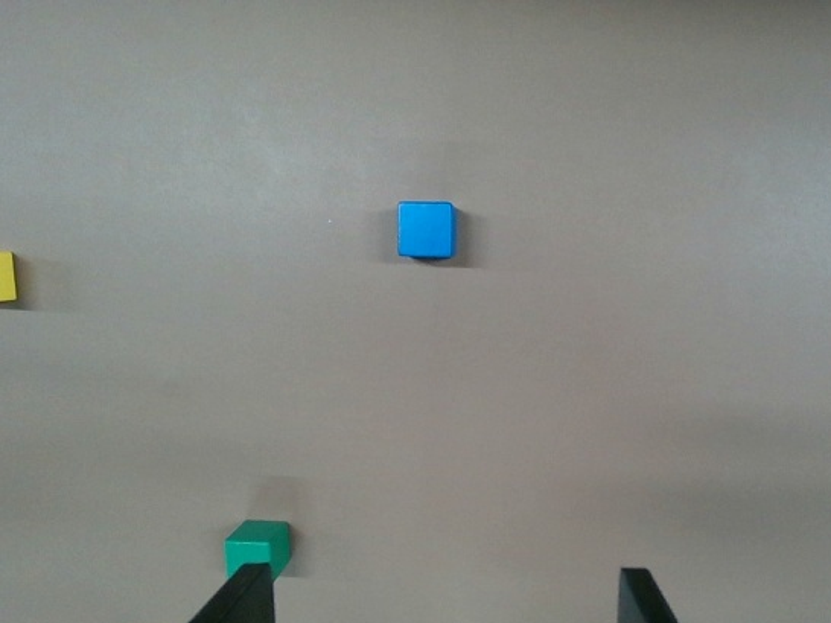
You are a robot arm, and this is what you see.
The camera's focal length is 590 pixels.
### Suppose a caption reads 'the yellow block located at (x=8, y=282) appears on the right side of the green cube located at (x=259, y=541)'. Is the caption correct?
no

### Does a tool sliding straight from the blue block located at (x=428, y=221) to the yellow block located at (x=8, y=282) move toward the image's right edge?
no

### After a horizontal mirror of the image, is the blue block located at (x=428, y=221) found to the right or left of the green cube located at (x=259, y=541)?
left

